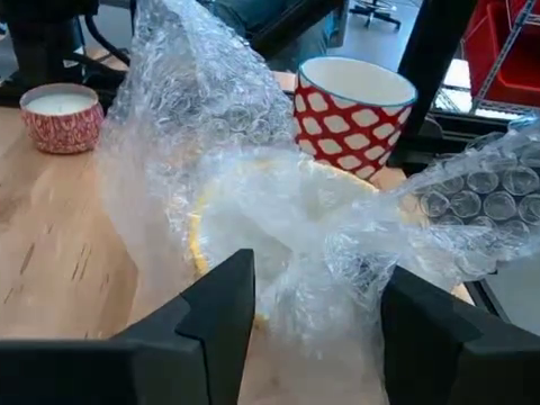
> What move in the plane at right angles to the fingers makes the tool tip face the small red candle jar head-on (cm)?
I'd say 17.3 centimeters to the left and 2.6 centimeters up.
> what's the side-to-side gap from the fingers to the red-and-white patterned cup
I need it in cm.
4.0 centimeters to the right, approximately.
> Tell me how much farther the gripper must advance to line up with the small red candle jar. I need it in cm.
I'd say 18.7 centimeters.
